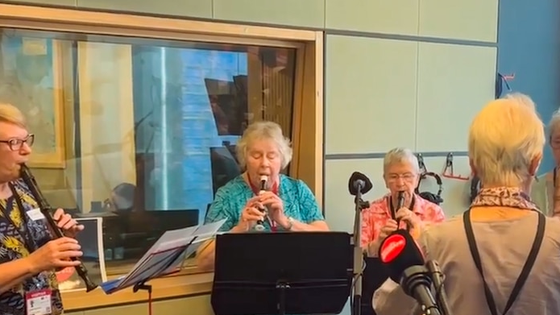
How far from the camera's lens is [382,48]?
3686 mm

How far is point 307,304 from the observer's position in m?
2.51

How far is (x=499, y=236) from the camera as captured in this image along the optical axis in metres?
1.53

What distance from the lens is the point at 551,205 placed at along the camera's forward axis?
2911 millimetres

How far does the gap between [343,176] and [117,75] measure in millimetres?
1296

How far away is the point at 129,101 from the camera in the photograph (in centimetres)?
319

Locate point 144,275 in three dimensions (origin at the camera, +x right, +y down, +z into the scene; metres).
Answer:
(-0.48, 0.41, 2.33)

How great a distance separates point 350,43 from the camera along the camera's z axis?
3.58m

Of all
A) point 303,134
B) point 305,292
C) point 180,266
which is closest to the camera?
point 305,292

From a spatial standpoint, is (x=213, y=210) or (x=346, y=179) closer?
(x=213, y=210)

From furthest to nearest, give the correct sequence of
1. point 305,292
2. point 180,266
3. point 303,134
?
point 303,134, point 180,266, point 305,292

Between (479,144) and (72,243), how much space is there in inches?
49.3

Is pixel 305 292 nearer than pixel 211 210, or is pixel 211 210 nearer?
pixel 305 292

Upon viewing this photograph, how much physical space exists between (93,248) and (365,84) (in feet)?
5.50

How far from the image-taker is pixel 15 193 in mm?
2210

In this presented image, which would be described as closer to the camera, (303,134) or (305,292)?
(305,292)

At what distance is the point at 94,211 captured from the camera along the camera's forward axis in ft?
10.2

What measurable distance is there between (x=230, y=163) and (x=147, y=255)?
131 cm

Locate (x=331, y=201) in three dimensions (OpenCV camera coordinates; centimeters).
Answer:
(28, 24, 355)

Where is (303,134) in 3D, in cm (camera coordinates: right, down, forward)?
(13, -12, 357)

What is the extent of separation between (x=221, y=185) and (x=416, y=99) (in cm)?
127

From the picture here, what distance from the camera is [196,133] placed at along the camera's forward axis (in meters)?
3.38

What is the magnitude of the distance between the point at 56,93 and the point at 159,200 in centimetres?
71
